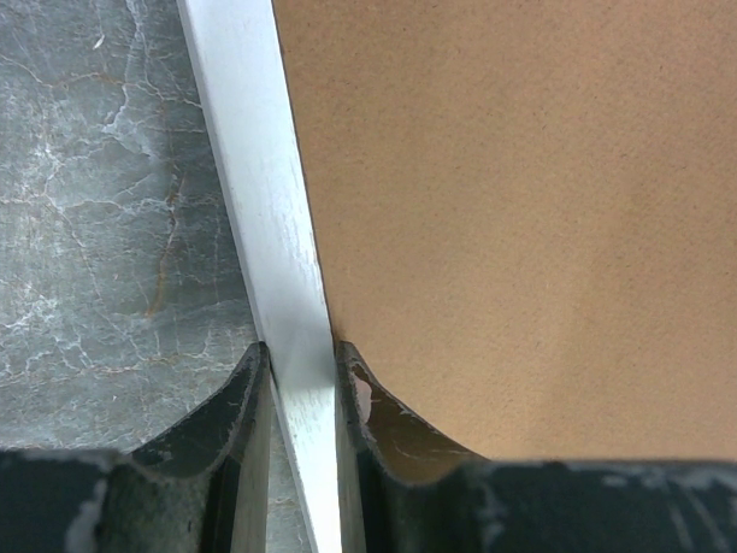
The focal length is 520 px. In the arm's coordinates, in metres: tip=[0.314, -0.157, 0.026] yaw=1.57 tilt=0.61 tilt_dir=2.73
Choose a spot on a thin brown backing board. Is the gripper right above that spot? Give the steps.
Thin brown backing board: at (555, 147)
Going straight down, the gripper lands at: (300, 349)
Error right in the image ≈ 0.076 m
Error up in the image ≈ 0.056 m
Image right, in the arm's axes = (cos(yaw), sin(yaw)) = (cos(1.57), sin(1.57)) = (0.001, 1.000)
Image up, in the arm's axes = (-sin(yaw), cos(yaw)) = (-1.000, 0.001)
Move = error right × image right + error up × image up = 0.076 × (0.001, 1.000) + 0.056 × (-1.000, 0.001) = (-0.056, 0.076) m
New position = tip + move = (0.314, -0.157) + (-0.056, 0.076) = (0.258, -0.081) m
Distance to move = √((-0.056)² + 0.076²) = 0.094 m
Lined up (within 0.02 m)? 0.094 ≥ 0.02, so no
